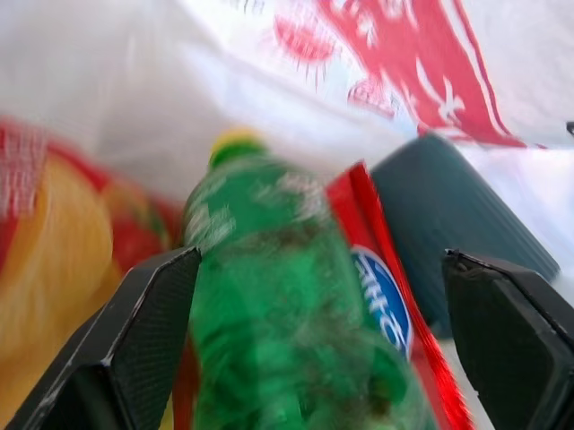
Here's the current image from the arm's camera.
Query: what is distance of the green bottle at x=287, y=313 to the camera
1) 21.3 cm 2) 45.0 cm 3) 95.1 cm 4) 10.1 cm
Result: 4)
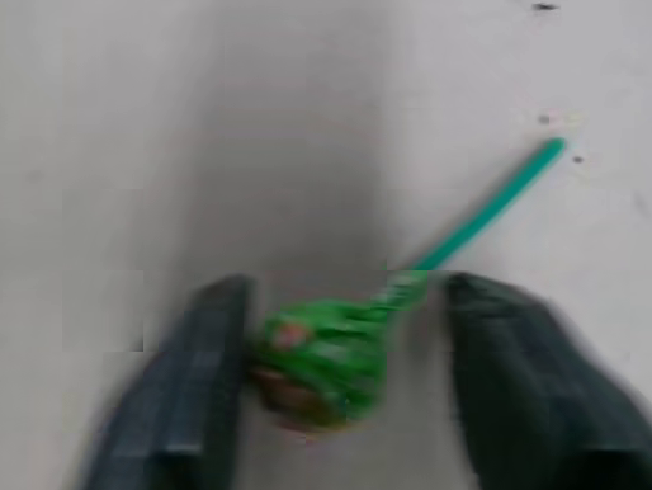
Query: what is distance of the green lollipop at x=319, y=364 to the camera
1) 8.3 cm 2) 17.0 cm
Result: 1)
